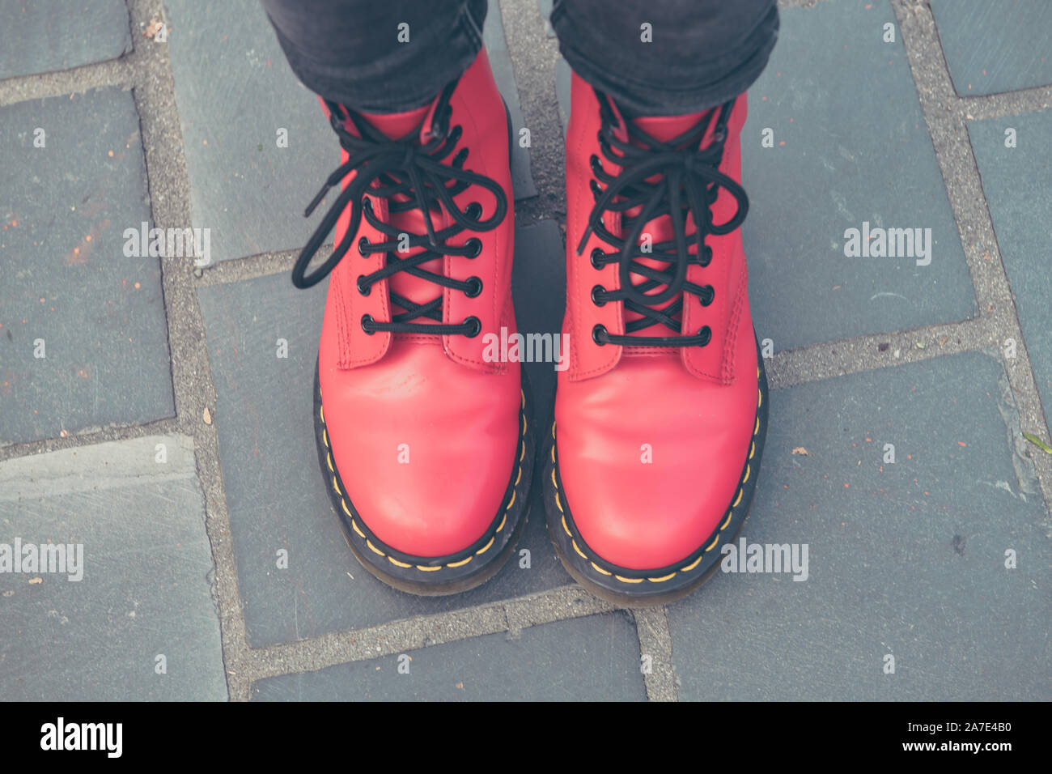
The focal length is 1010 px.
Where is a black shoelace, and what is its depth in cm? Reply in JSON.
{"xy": [658, 204], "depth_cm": 43.3}
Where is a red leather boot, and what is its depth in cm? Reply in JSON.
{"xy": [423, 342], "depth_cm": 46.5}
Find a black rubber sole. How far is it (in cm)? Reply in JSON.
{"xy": [655, 578], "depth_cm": 47.9}
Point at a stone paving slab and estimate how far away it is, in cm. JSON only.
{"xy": [293, 469], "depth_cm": 53.2}
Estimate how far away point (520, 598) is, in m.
0.515
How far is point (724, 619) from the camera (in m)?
0.512
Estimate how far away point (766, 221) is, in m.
0.546
